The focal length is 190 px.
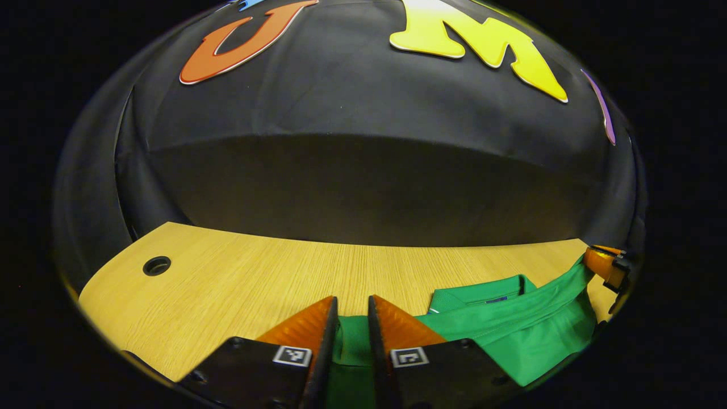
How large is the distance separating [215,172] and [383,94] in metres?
0.228

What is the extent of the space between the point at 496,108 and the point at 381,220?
206 mm

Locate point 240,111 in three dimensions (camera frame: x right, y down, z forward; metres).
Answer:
(-0.138, -0.122, 0.144)

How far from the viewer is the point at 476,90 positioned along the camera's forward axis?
0.129 meters

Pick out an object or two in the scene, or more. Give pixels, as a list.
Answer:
- light wooden tabletop (226,284)
- green fabric polo shirt (511,329)

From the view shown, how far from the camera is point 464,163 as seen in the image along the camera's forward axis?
0.556 ft

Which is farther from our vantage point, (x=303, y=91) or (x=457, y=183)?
(x=457, y=183)

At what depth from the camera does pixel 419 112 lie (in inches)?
5.82

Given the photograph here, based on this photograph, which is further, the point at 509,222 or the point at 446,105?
the point at 509,222

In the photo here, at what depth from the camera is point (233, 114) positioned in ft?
0.475

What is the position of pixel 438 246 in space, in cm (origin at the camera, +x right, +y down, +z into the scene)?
(10.1, 6.1, 22.2)

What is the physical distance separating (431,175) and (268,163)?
0.573ft

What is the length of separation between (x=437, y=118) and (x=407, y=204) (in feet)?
0.357

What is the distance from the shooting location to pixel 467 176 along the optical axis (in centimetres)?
17.5

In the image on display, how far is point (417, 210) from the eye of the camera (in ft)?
0.642

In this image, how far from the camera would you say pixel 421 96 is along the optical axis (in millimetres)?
140

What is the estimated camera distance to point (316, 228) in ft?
0.695
